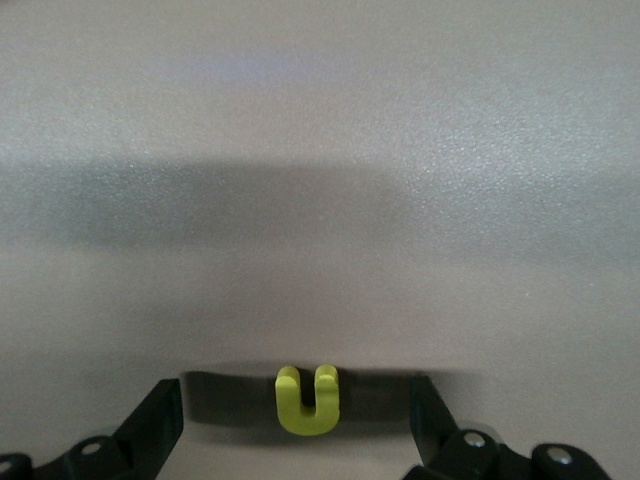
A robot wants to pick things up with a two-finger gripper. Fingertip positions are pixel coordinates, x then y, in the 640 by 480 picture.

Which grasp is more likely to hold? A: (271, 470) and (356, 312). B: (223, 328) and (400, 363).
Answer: A

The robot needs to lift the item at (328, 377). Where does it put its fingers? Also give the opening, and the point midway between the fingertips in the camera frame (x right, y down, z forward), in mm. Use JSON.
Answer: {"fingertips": [[251, 397], [367, 394]], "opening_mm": 44, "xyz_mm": [-5, 58, 145]}

